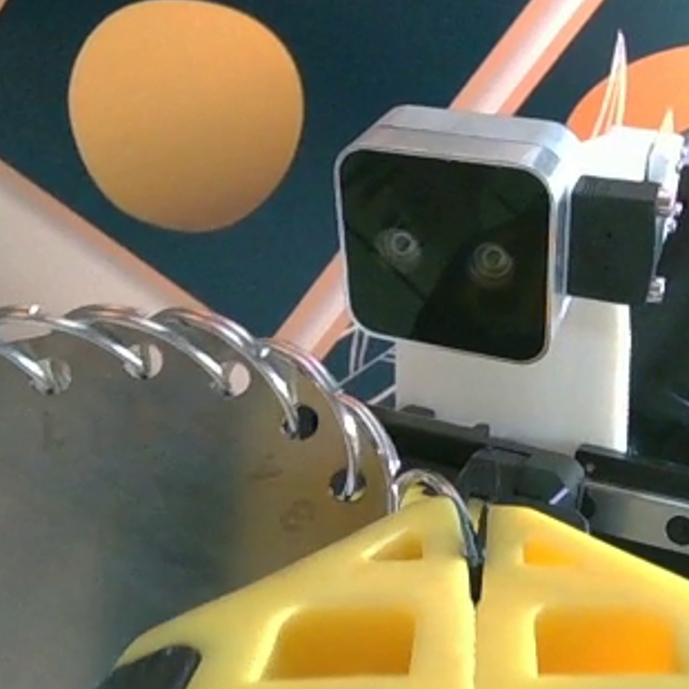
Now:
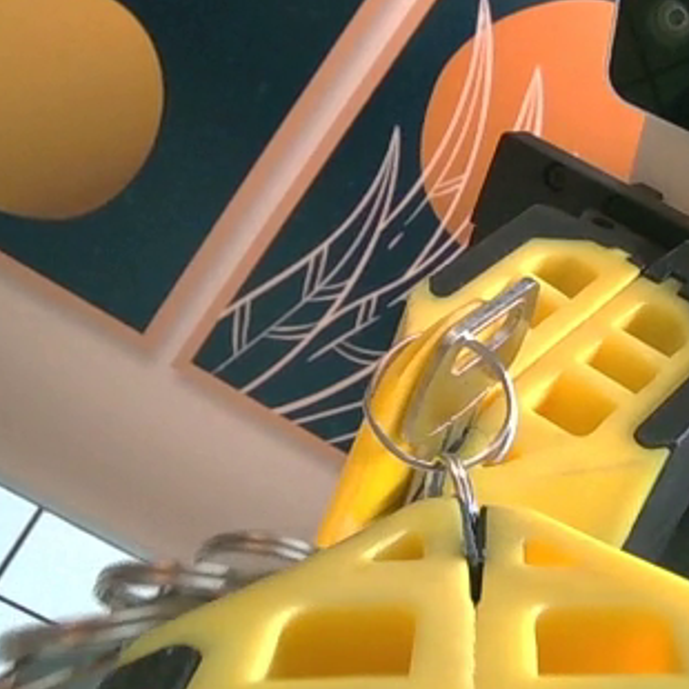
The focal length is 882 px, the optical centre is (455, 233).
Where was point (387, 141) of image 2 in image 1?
hidden
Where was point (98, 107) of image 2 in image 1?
[242, 128]
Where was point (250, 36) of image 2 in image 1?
[389, 67]
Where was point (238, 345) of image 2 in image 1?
[355, 365]
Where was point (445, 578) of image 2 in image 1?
on the gripper
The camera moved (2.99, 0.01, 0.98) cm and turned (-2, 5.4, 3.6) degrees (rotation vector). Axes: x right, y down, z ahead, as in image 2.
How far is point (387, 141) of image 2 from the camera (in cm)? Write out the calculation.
In image 1: hidden, so can't triangulate
Depth by eye ≈ 66.7 cm
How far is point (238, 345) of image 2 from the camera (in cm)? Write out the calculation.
In image 1: (355, 365)
Lens distortion: small
Corrected for the turn = (355, 365) rotated by (2, -5.4, -3.6) degrees = (278, 344)
Parallax in x = 278 − 238 = 40 px
Pixels from centre = 278 − 455 = -177 px
Depth = (focal length × move right − pixels from centre × move ahead) / parallax = (882 × 2.99 − (-177) × 0.98) / 40 = (2637.18 − (-173.46)) / 40 = 2810.64 / 40 = 70.3 cm
